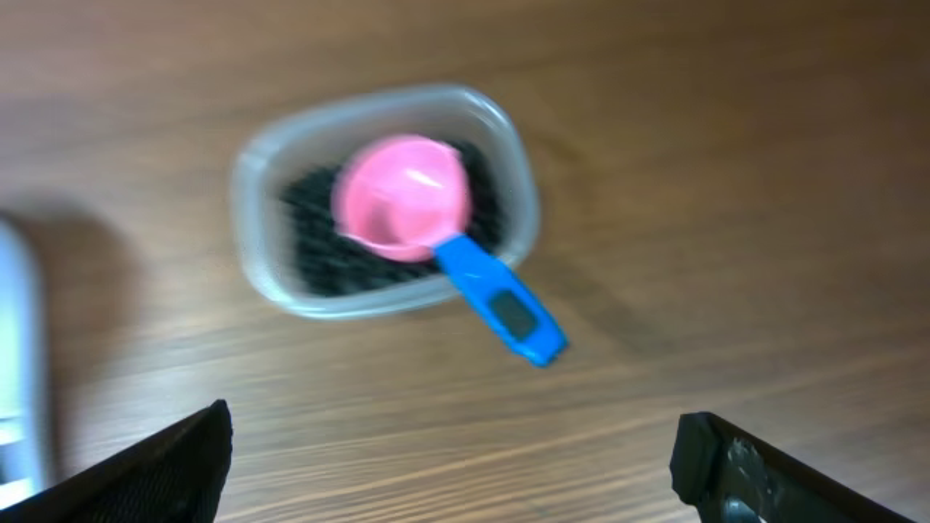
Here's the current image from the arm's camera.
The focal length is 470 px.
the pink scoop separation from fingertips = 22.0 cm
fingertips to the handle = 13.6 cm
